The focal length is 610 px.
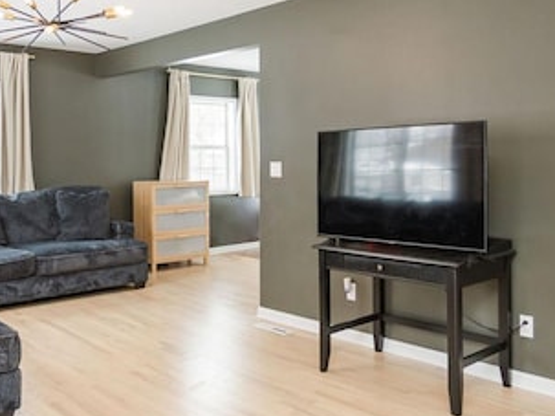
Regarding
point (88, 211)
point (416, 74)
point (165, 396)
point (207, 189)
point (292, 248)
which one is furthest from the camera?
point (207, 189)

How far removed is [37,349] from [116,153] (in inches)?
144

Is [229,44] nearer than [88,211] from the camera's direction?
Yes

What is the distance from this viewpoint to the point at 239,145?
8436 millimetres

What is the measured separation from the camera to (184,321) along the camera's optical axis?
4884 mm

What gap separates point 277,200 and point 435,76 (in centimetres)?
163

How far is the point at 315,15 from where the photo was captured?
4.50 meters

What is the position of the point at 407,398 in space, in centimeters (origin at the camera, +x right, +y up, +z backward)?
(70, -103, -336)

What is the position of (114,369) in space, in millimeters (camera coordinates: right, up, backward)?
(-1009, -990, -3747)

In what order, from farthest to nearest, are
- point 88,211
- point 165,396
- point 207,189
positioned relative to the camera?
point 207,189
point 88,211
point 165,396

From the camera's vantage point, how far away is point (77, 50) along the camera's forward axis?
689 cm

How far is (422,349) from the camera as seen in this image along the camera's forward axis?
3.98m

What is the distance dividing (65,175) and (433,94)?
4.65m

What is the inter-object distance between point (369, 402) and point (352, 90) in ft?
6.96

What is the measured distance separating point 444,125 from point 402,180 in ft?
1.32

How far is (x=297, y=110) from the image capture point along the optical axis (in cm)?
469

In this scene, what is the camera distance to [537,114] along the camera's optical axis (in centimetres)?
341

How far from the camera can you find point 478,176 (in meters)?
3.18

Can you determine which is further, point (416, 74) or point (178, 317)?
point (178, 317)

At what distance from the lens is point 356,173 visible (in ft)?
12.3

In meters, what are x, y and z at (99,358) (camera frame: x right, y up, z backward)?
(-1.16, -0.97, -3.95)

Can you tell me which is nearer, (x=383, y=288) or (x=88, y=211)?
(x=383, y=288)

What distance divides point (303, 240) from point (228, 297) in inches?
55.3
